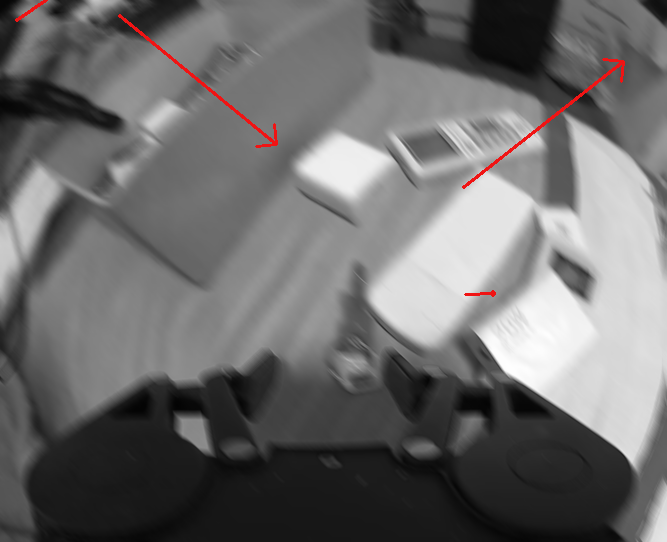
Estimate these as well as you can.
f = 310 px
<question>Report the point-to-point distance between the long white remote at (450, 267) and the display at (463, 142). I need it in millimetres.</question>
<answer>Roughly 124 mm.</answer>
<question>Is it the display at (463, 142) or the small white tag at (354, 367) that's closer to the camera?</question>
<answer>the small white tag</answer>
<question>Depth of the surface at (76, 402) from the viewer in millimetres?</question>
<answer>Looks like 197 mm.</answer>
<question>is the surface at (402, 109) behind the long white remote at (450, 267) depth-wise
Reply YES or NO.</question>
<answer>YES</answer>
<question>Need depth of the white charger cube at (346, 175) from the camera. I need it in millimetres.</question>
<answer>Its depth is about 208 mm.</answer>
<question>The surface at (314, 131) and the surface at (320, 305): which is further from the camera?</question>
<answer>The surface at (314, 131) lies farther out.</answer>
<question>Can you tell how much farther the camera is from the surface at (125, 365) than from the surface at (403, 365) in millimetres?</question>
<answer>Depth difference is 91 mm.</answer>
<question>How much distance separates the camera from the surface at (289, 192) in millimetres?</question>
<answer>243 mm from the camera.</answer>
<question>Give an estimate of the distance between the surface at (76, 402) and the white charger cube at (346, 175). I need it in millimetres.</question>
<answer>approx 302 mm</answer>
